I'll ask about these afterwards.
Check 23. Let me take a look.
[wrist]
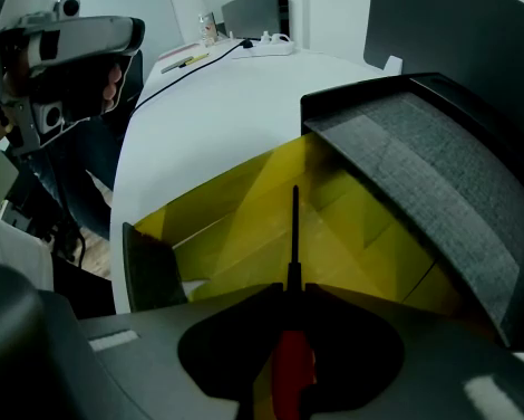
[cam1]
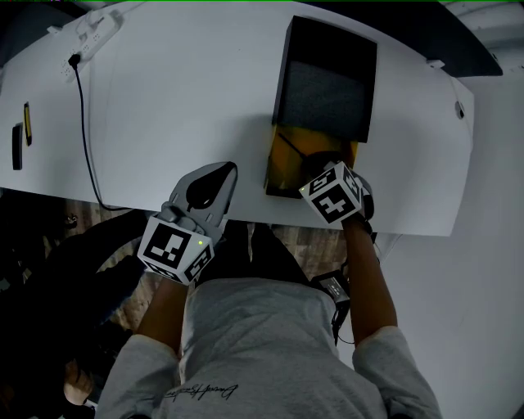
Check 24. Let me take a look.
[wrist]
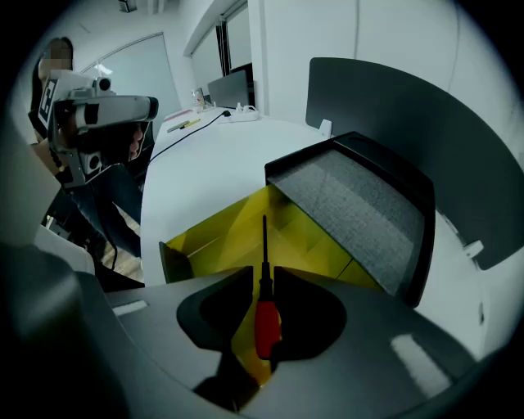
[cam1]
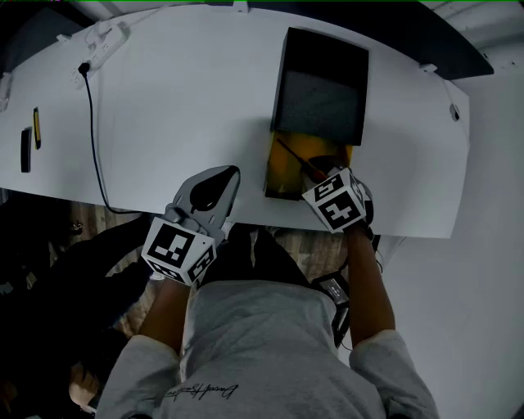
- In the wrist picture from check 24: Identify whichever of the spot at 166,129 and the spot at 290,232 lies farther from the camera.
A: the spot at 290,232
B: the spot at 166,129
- B: the spot at 166,129
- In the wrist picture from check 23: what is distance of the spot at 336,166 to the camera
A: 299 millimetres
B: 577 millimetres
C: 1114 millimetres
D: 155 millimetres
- D: 155 millimetres
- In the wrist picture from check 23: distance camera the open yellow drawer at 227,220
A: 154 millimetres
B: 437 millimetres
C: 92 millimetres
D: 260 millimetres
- A: 154 millimetres
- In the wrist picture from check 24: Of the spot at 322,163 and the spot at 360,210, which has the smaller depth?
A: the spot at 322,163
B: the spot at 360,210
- B: the spot at 360,210
